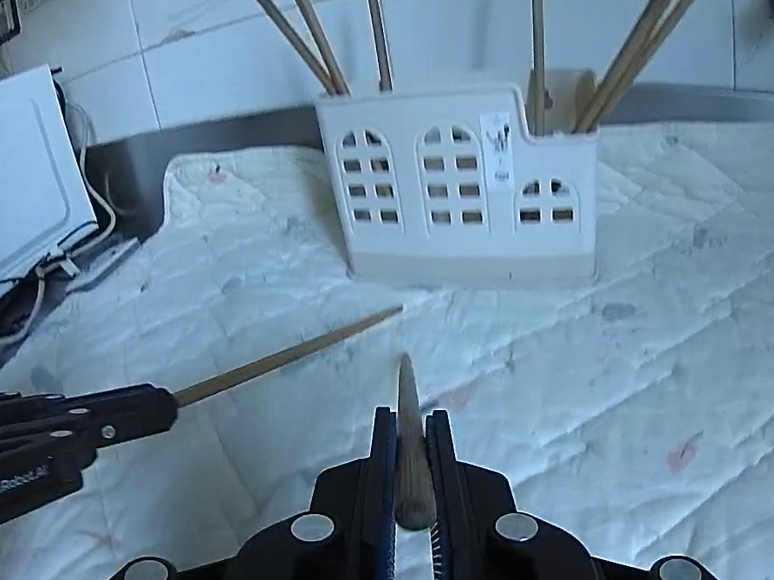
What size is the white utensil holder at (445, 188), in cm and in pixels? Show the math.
Real size: about 18.7 cm
Edge pixels: (334, 191), (596, 182)
Apparent size = sqrt((596 - 334)^2 + (191 - 182)^2) = 262 px
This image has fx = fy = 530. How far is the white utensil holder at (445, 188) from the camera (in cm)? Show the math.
Distance from the camera = focal length * real size / apparent size = 530 * 18.7 / 262 = 37.8 cm
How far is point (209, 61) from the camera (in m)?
0.553
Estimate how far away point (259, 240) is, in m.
0.514
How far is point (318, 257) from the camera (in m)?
0.460
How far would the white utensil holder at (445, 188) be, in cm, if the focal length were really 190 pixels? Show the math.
Distance from the camera = focal length * real size / apparent size = 190 * 18.7 / 262 = 13.6 cm
